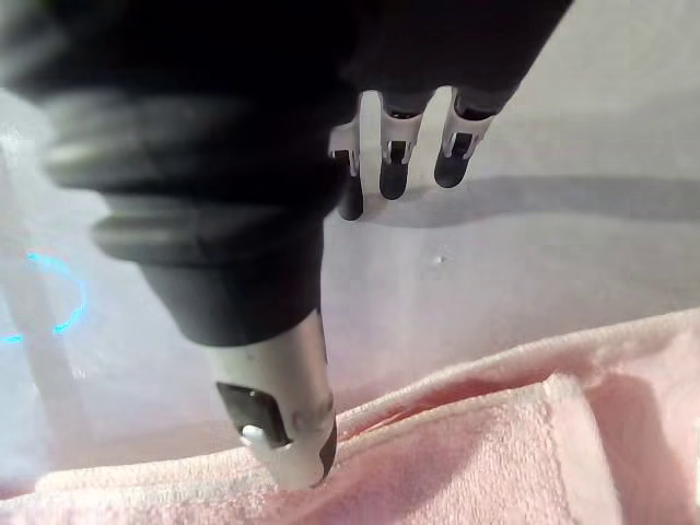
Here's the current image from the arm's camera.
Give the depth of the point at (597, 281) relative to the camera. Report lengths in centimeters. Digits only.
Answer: 20.4
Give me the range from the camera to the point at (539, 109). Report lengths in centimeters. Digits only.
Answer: 18.6
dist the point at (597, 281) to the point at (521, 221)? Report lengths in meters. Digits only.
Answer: 0.063
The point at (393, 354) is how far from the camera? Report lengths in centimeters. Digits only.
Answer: 19.8
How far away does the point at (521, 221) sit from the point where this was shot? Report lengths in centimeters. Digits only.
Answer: 19.6
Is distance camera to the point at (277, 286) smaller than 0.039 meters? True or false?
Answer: False.
